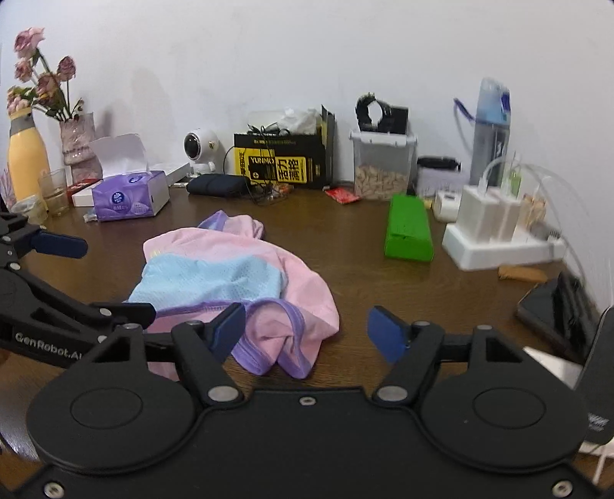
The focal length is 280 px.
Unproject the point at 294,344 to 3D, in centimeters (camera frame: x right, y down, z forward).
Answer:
(-0.9, 6.9, 18.8)

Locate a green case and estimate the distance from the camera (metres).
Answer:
(409, 228), 0.338 metres

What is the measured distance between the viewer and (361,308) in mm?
262

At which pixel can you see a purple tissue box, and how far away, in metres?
[131,196], 0.438 metres

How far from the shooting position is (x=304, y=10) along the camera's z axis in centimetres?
44.6

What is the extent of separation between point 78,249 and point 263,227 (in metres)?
0.247

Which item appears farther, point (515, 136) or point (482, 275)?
point (515, 136)

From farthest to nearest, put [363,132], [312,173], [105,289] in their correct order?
1. [312,173]
2. [363,132]
3. [105,289]

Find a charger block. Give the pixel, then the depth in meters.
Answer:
[476,217], 0.293 meters

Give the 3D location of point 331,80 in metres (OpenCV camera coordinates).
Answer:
(0.049, -0.324, 0.511)

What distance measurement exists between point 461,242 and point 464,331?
0.405ft

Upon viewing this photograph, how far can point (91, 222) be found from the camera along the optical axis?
457mm

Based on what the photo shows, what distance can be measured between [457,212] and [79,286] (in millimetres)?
560

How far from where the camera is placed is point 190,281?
247 millimetres

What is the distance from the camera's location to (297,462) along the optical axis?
0.038 meters

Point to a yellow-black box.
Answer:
[284, 161]

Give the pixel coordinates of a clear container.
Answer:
[384, 165]

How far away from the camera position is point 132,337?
74 millimetres

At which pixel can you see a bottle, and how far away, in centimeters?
[491,127], 40.5 centimeters

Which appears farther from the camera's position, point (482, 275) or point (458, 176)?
point (458, 176)

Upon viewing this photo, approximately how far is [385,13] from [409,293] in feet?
1.680

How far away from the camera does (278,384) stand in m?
0.189

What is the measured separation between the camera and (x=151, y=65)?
0.589 metres
